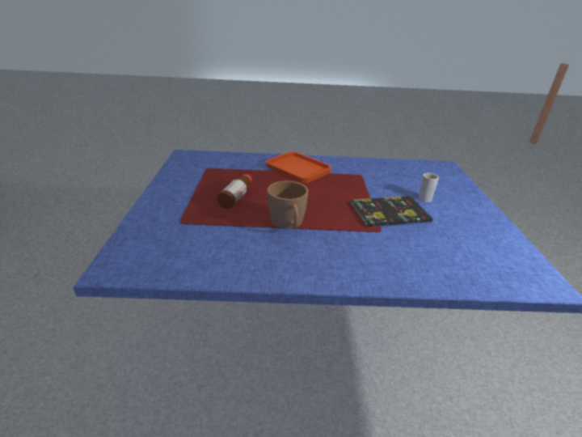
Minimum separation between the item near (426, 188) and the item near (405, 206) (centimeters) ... 2.8
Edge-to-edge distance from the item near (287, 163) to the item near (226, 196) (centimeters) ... 12.8
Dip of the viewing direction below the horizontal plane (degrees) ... 32
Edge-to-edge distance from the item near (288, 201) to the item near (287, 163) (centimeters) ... 17.4
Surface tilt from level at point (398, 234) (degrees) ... 0
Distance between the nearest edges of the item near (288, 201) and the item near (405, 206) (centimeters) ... 14.7
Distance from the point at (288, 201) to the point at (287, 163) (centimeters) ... 40.6
